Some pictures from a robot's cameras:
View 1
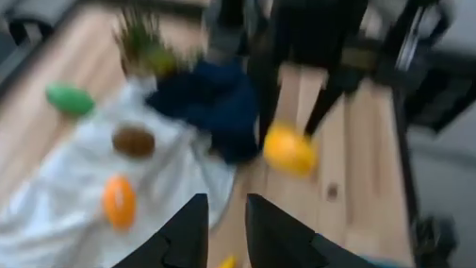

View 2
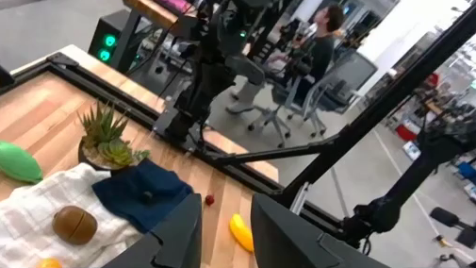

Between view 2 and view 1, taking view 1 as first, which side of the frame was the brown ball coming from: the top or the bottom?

the top

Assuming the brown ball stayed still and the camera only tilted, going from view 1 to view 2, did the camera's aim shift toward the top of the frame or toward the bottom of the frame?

toward the top of the frame

